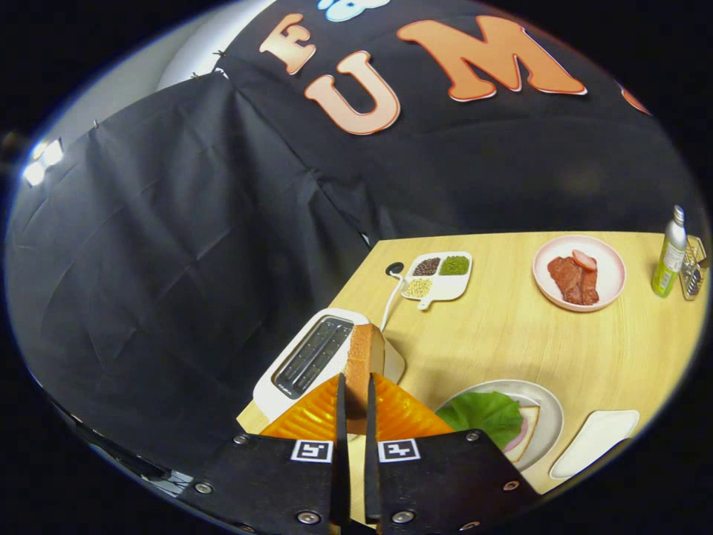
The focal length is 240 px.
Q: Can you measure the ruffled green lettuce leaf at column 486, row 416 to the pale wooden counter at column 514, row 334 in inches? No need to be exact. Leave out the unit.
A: 7
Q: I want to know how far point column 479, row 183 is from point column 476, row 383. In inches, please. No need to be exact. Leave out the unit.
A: 23
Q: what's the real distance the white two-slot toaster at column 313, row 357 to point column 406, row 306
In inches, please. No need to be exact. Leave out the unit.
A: 11
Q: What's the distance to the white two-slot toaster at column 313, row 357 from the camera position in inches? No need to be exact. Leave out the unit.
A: 12
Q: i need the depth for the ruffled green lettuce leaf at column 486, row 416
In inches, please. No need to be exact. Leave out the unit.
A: 9
